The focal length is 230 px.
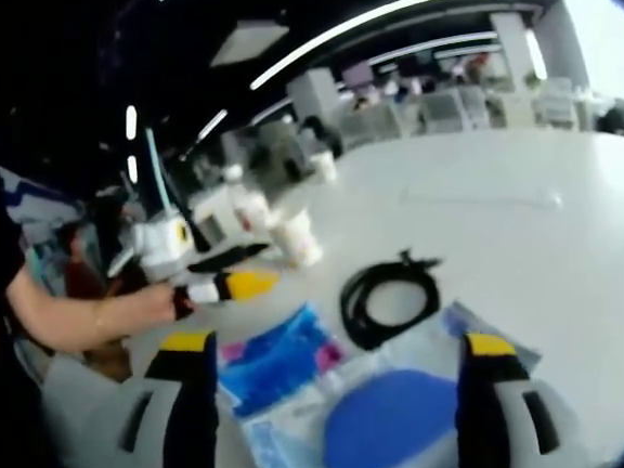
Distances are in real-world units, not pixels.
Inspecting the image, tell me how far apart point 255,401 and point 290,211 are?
278 mm

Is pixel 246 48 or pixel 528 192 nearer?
pixel 528 192

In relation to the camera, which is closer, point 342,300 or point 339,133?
point 342,300

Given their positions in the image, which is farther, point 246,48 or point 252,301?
point 246,48

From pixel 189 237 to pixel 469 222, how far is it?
388 mm

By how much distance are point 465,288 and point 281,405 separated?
205mm

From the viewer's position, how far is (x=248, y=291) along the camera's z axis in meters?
0.226

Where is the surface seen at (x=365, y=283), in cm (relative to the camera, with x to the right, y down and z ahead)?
(6.1, 5.7, 25.4)

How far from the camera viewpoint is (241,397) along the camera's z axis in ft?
0.567

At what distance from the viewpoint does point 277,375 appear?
0.186m

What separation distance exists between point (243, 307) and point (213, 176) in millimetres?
5120

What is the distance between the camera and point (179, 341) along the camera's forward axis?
0.081m

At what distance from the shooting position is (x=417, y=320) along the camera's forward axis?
18.0 cm

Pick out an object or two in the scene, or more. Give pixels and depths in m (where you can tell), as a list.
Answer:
- round blue packet (389, 423): 0.111 m
- coiled black cable (386, 290)
- cup (298, 236): 0.323 m
- blue-and-pink pack (281, 356): 0.191 m

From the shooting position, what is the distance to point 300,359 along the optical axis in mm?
194

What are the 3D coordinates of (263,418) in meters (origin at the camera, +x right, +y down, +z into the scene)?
(-0.043, 0.148, 0.139)

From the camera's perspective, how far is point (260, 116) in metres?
4.798

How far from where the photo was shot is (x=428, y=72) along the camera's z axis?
2.182m
